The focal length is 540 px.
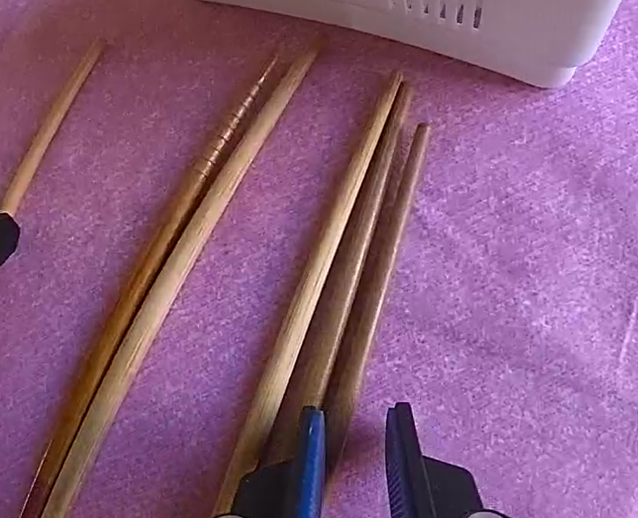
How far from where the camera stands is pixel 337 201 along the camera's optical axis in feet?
0.470

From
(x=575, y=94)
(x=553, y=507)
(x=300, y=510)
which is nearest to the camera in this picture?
(x=300, y=510)

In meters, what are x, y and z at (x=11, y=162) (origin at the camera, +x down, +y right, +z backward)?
(-0.036, -0.111, -0.172)

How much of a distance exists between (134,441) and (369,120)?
112mm

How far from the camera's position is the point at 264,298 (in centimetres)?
14.3

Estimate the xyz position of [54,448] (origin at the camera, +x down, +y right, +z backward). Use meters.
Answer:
(0.056, -0.081, -0.143)

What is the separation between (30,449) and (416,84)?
0.162 meters

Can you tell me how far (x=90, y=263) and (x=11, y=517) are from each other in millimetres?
90

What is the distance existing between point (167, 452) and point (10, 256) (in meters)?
0.086

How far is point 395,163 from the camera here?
0.144m

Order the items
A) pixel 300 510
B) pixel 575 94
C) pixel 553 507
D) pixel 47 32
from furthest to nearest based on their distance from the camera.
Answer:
pixel 47 32
pixel 575 94
pixel 553 507
pixel 300 510

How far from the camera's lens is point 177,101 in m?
0.162

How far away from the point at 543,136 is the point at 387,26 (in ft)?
0.175

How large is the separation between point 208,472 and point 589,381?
0.338 feet

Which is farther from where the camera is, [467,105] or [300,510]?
[467,105]

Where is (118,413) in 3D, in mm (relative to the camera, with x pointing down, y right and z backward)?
(43, -58, -144)

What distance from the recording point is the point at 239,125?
0.155m

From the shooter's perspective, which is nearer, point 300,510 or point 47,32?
point 300,510

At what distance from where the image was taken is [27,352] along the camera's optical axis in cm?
15.4

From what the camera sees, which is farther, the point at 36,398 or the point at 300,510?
the point at 36,398

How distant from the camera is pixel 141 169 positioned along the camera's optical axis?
15.9 cm

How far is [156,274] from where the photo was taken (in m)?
0.149

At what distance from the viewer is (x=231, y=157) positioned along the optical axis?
0.491 ft
